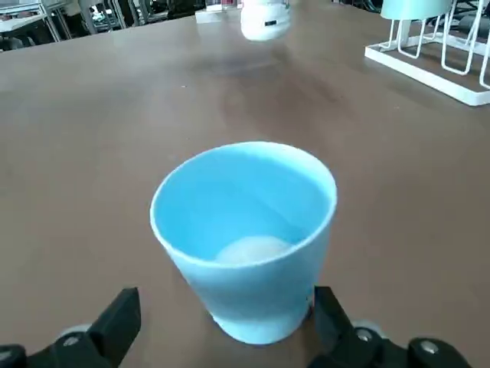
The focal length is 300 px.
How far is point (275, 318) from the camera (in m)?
0.13
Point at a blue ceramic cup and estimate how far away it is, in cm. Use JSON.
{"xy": [262, 191], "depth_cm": 16.5}
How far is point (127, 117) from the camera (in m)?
0.42
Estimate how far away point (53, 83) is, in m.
0.61
